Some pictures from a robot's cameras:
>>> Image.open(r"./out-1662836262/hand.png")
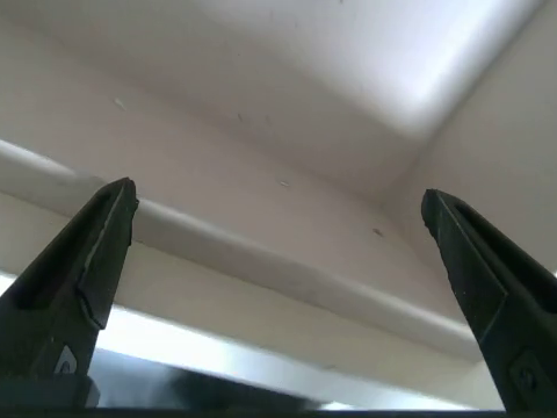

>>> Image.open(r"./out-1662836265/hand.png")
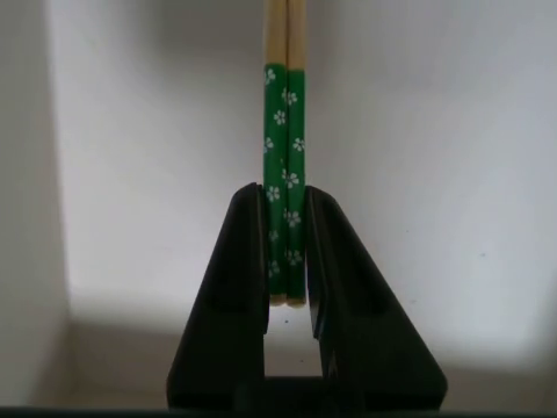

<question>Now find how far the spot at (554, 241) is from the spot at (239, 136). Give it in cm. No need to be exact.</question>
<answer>roughly 18 centimeters</answer>
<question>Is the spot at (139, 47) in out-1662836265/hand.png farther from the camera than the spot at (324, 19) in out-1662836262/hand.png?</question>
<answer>no</answer>
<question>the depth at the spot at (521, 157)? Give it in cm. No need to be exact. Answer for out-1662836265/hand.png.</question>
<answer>roughly 20 centimeters</answer>
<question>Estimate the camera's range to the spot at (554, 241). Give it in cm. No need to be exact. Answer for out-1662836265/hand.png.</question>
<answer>roughly 22 centimeters</answer>
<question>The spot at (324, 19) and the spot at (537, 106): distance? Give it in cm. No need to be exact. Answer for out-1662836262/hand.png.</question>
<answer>roughly 13 centimeters</answer>
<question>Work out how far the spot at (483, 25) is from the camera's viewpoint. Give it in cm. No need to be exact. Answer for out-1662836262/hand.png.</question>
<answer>roughly 25 centimeters</answer>
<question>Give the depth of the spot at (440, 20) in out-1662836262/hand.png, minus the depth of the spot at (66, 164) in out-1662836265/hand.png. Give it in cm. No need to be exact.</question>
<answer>4 centimeters</answer>
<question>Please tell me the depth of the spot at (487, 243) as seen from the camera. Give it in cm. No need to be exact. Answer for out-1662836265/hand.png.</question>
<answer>roughly 22 centimeters</answer>
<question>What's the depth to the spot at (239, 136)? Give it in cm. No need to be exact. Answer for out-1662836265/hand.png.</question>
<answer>roughly 20 centimeters</answer>
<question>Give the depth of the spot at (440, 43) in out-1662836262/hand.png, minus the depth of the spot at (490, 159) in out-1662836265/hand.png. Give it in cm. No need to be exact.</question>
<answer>5 centimeters</answer>
